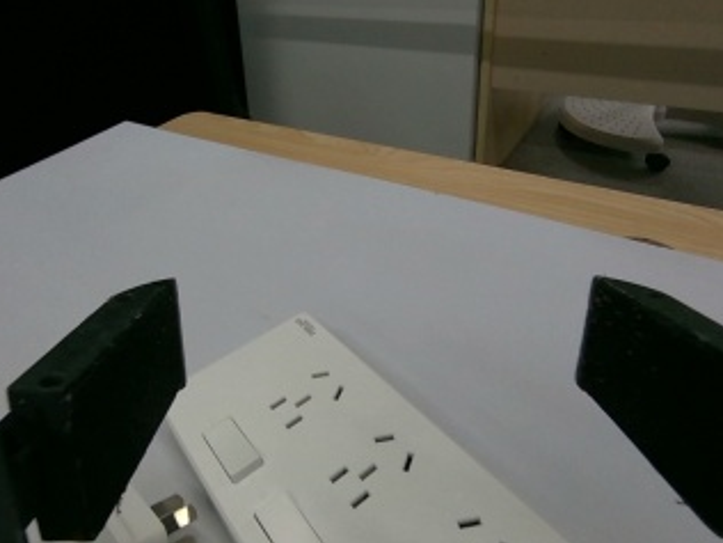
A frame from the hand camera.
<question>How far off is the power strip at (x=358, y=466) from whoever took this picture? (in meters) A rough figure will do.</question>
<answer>approx. 0.19 meters</answer>
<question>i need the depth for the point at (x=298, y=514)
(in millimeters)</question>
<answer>approx. 178 millimeters</answer>
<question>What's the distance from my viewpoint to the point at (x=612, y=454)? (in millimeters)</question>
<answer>approx. 216 millimeters</answer>
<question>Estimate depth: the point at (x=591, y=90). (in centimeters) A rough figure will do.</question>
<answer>approx. 129 centimeters</answer>
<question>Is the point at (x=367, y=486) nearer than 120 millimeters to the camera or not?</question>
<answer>no</answer>
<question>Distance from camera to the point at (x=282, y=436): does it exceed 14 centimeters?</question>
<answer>yes</answer>
